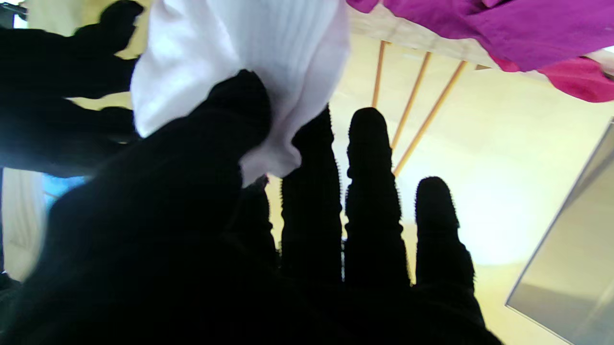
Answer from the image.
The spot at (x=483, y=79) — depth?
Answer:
~18.8 inches
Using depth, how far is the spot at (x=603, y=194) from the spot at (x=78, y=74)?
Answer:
~25.8 inches
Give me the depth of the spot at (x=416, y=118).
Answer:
~21.2 inches
